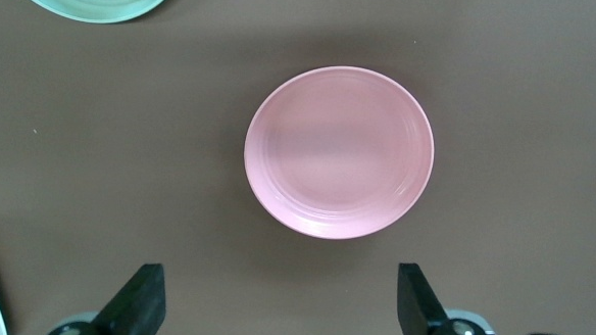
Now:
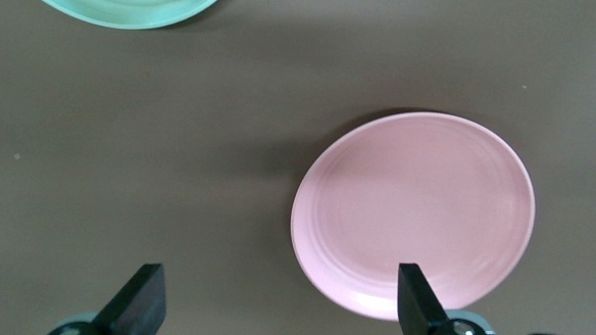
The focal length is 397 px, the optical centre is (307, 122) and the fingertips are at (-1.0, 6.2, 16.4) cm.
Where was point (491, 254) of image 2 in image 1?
[408, 180]
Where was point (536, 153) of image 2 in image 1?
[431, 94]
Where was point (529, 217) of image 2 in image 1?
[430, 145]
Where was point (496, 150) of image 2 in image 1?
[398, 94]
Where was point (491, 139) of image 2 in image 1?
[392, 85]
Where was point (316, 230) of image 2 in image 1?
[271, 173]
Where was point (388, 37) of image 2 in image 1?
[303, 12]
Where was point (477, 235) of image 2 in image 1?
[396, 166]
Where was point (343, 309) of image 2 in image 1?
[305, 235]
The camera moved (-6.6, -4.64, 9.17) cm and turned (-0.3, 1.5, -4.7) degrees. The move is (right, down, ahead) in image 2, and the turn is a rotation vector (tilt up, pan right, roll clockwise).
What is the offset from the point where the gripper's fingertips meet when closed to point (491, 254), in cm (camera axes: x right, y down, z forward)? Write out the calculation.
Same point in image 1: (408, 180)
Lens distortion: small
Without the rotation = (408, 180) rotated by (0.3, -1.5, 4.7) degrees = (392, 185)
Parallax in x = 392 − 491 = -99 px
Pixels from centre = 392 − 307 = 85 px
Depth = (focal length × move right − pixels from centre × move ahead) / parallax = (397 × (-6.6) − 85 × 9.17) / (-99) = (-2620.2 − 779.45) / (-99) = -3399.65 / (-99) = 34.3 cm
Right of the camera ≈ 16.1 cm
Down from the camera ≈ 11.5 cm
From the fingertips = (right, down, depth) − fingertips = (16.1, 11.5, 34.3) − (-1.0, 6.2, 16.4) = (17.1, 5.3, 17.9) cm
Between the fingers? no
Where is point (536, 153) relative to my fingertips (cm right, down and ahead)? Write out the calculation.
Same point in image 1: (431, 94)
Lens distortion: small
Without the rotation = (431, 94) rotated by (0.3, -1.5, 4.7) degrees = (422, 102)
Parallax in x = 422 − 536 = -114 px
Pixels from centre = 422 − 307 = 115 px
Depth = (focal length × move right − pixels from centre × move ahead) / parallax = (397 × (-6.6) − 115 × 9.17) / (-114) = (-2620.2 − 1054.55) / (-114) = -3674.75 / (-114) = 32.2 cm
Right of the camera ≈ 18.8 cm
Down from the camera ≈ 2.5 cm
From the fingertips = (right, down, depth) − fingertips = (18.8, 2.5, 32.2) − (-1.0, 6.2, 16.4) = (19.8, -3.7, 15.8) cm
Between the fingers? no
